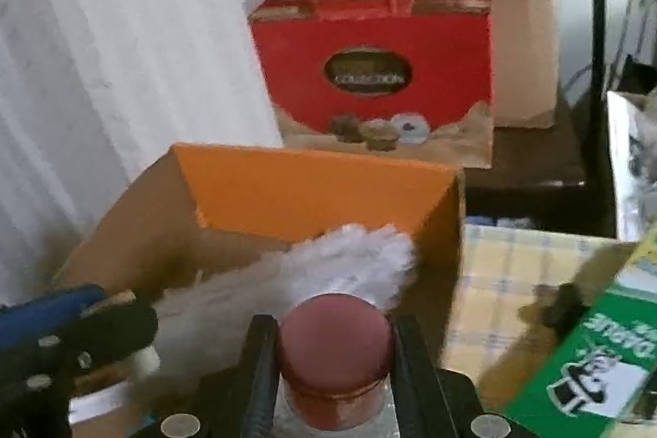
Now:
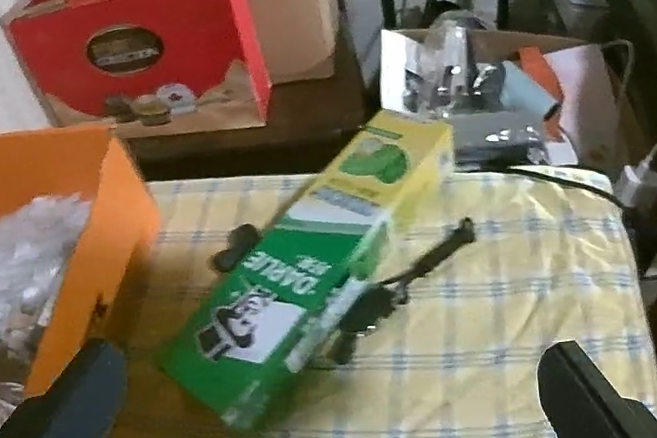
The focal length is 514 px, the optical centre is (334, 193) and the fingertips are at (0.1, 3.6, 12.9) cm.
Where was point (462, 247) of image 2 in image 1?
out of view
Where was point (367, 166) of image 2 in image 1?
out of view
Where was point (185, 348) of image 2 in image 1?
[536, 400]
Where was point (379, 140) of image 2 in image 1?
out of view
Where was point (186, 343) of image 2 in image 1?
[538, 396]
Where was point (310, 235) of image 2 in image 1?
[641, 303]
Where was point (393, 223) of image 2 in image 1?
out of view
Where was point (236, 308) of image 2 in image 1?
[586, 365]
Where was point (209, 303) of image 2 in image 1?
[554, 357]
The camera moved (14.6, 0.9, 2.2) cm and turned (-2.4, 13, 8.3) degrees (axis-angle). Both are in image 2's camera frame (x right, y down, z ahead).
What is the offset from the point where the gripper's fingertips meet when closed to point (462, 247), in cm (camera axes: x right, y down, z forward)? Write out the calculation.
Same point in image 1: out of view, so can't triangulate
Estimated depth ≈ 32.7 cm
Right of the camera ≈ 8.4 cm
Down from the camera ≈ 3.5 cm
Offset = (right, down, depth) − fingertips = (8.4, 3.5, 32.7) − (0.1, 3.6, 12.9) = (8.3, -0.1, 19.8) cm
Between the fingers? no
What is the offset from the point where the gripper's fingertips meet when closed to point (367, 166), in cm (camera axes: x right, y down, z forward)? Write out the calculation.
Same point in image 1: out of view, so can't triangulate
Estimated depth ≈ 32.4 cm
Right of the camera = (x − centre x) × depth ÷ focal length = (367 − 334) × 32.4 ÷ 514 = 2.1 cm
Down from the camera = (y − centre y) × depth ÷ focal length = (166 − 193) × 32.4 ÷ 514 = -1.7 cm
Offset = (right, down, depth) − fingertips = (2.1, -1.7, 32.4) − (0.1, 3.6, 12.9) = (2.0, -5.3, 19.5) cm
Between the fingers? no
